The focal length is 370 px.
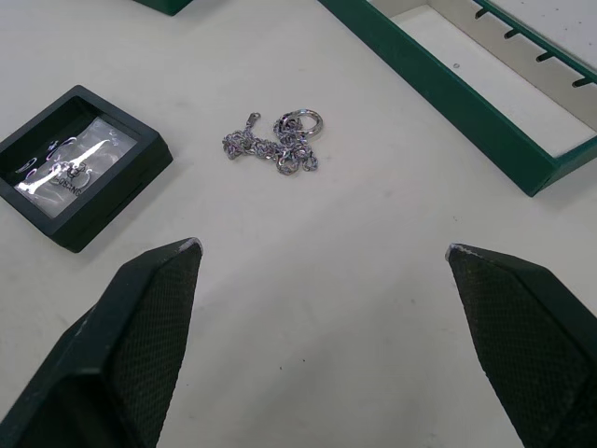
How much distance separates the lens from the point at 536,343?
67 mm

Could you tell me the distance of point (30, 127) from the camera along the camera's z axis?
0.606ft

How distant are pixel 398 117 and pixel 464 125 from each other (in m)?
0.033

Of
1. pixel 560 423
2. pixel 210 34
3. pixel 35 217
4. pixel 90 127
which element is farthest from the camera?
pixel 210 34

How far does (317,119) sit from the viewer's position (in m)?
0.197

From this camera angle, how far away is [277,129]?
19.3 centimetres

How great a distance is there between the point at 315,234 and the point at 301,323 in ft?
0.135

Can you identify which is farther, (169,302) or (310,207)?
(310,207)

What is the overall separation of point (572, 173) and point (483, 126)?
4.9 cm

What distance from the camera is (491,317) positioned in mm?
82

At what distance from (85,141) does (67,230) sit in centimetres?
5.8

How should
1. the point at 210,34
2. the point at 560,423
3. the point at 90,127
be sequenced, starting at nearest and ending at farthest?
the point at 560,423 < the point at 90,127 < the point at 210,34

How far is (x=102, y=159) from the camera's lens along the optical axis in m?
0.185

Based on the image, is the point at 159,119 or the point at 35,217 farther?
the point at 159,119

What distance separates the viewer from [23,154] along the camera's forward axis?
0.186 m

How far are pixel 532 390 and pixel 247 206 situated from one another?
13.4 centimetres

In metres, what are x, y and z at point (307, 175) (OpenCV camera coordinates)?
(0.004, -0.024, 0.183)

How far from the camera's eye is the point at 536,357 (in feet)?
0.220

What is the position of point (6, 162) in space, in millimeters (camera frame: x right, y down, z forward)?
(-147, -31, 181)

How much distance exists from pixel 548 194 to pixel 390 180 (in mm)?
75

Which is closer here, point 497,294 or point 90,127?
point 497,294

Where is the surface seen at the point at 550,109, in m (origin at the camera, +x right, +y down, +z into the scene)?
(0.134, -0.061, 0.192)

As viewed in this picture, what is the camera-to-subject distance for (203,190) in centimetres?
18.3
